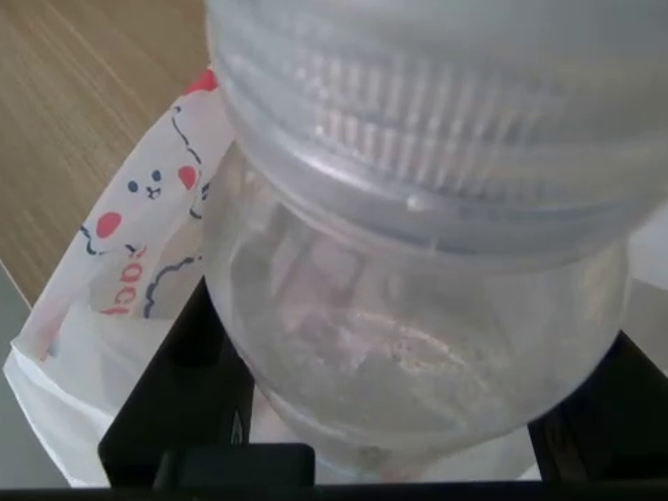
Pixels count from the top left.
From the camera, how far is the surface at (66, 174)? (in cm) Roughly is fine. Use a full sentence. In this image, the depth of the surface at (66, 174) is roughly 30 centimeters.
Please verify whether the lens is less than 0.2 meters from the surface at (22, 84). No.
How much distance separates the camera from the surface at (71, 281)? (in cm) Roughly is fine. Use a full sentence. Looking through the camera, the surface at (71, 281) is about 16 centimeters away.
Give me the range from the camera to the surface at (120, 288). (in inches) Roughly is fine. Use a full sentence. The surface at (120, 288) lies at roughly 7 inches from the camera.
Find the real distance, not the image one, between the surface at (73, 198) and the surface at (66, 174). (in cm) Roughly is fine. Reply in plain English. Straight-line distance, the surface at (73, 198) to the surface at (66, 174): 2 centimeters.
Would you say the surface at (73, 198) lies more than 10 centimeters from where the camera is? Yes.
